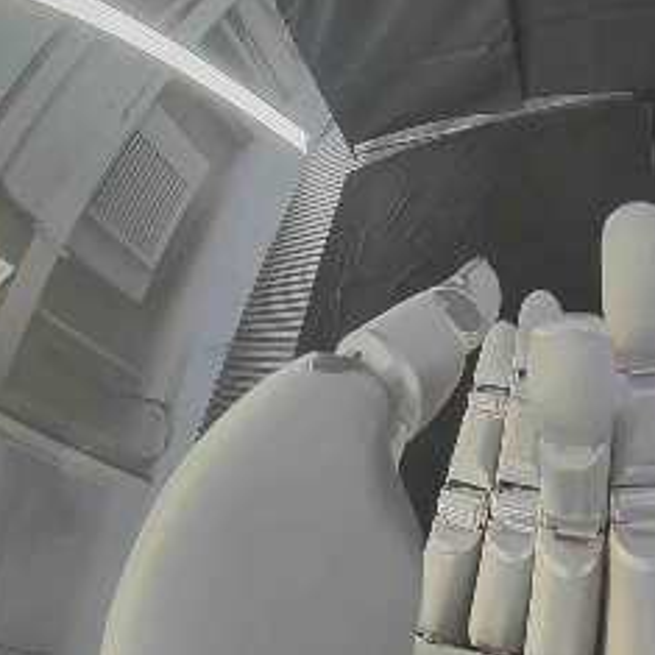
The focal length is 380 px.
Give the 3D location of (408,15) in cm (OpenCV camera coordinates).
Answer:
(20.4, -75.4, 100.2)

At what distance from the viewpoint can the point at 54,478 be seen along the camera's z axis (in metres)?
1.18

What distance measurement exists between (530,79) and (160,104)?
4.929 ft

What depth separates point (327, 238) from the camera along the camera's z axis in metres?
1.25

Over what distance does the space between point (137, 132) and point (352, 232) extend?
108.2 centimetres

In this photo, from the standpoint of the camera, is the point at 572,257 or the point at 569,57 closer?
the point at 572,257

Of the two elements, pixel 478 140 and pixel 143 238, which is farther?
pixel 143 238

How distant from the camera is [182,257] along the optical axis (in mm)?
1666

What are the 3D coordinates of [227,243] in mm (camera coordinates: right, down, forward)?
(-458, -311, 1725)

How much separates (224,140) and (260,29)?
69.2 cm

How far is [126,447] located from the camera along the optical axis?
1388mm

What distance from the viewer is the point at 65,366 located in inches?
51.65

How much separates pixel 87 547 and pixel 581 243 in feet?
5.80

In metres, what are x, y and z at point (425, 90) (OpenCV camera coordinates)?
(0.289, -0.626, 1.141)

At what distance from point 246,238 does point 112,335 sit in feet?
2.11

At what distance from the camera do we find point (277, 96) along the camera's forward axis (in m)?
2.16

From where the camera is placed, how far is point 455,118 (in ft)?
3.81

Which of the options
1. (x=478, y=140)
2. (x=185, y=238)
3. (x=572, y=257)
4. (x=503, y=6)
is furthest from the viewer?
(x=185, y=238)

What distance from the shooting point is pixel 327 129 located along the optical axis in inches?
63.95

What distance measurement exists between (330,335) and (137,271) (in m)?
0.99

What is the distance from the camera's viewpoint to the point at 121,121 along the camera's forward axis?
1.42m

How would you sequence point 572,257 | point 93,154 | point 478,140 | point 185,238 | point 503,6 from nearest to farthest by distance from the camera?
point 572,257
point 503,6
point 478,140
point 93,154
point 185,238

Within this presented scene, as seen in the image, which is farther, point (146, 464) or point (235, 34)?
point (235, 34)
